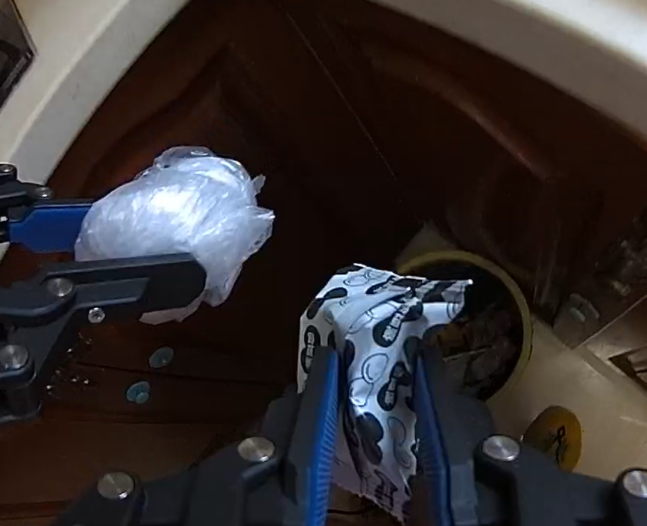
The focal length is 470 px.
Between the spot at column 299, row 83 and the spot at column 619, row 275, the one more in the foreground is the spot at column 619, row 275.
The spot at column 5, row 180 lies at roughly 0.144 m from the camera.
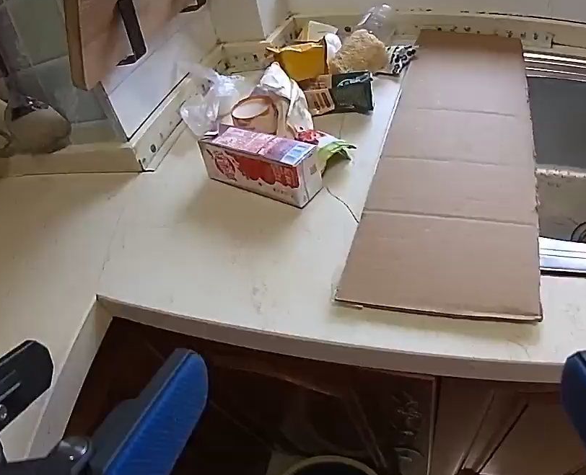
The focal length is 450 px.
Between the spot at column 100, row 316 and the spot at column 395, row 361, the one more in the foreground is the spot at column 395, row 361.
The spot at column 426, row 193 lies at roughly 0.399 m from the camera.
